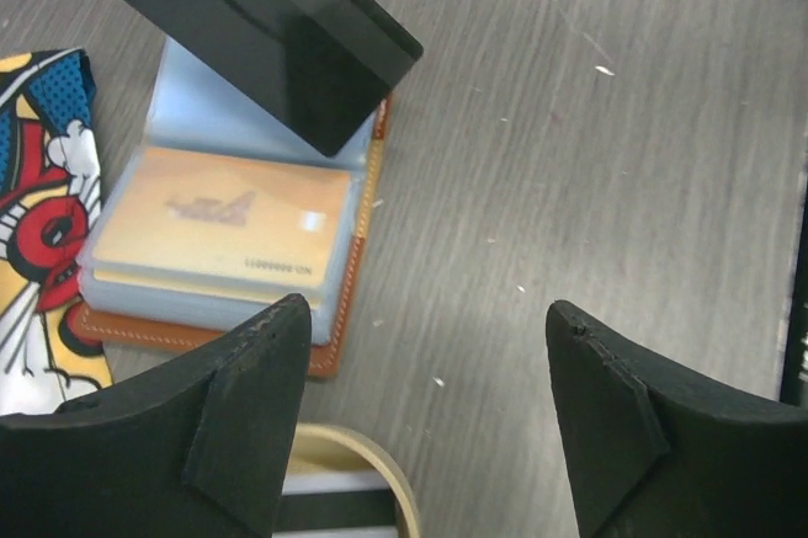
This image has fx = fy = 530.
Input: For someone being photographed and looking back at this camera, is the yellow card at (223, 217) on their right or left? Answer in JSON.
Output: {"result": "right"}
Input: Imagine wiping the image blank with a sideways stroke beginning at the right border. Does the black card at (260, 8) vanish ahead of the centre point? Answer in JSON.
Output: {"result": "no"}
